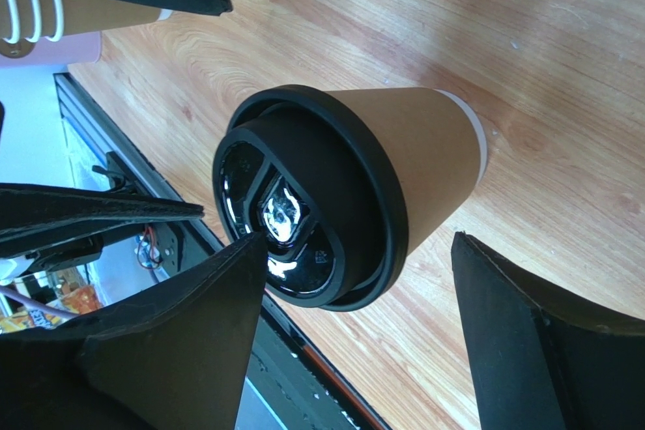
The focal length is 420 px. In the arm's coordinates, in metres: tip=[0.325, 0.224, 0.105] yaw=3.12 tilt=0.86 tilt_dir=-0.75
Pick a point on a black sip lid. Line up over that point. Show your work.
Black sip lid: pixel (308, 189)
Where the gripper would land: (357, 242)
Gap right in the picture ~ -0.001 m
Gap up in the picture ~ 0.025 m
Picture right, in the arm's axes = (cos(yaw), sin(yaw)) = (cos(3.12), sin(3.12)) = (-1.000, 0.022)
Picture up, in the arm's axes = (-sin(yaw), cos(yaw)) = (-0.022, -1.000)
Move = gap right * picture right + gap up * picture up = -0.001 * (-1.000, 0.022) + 0.025 * (-0.022, -1.000) = (0.000, -0.025) m
Target = tip + move = (0.325, 0.224) + (0.000, -0.025) = (0.325, 0.199) m
Length of the move = sqrt(0.000**2 + (-0.025)**2) = 0.025 m
Lined up before moving (within 0.02 m)? 0.025 >= 0.02, so no
